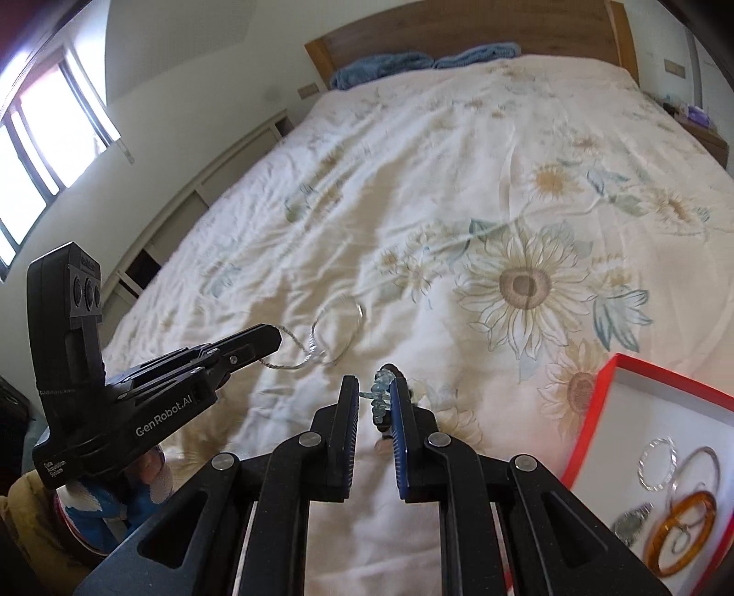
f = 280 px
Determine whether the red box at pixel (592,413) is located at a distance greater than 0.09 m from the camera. Yep.
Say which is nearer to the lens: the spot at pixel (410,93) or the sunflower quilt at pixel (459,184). The sunflower quilt at pixel (459,184).
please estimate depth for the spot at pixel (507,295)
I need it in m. Approximately 0.232 m.
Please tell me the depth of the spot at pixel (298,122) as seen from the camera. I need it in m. Approximately 1.735 m.
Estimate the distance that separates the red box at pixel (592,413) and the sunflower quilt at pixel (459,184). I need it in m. Approximately 0.340 m.
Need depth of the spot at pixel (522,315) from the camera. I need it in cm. Approximately 21.7 cm.
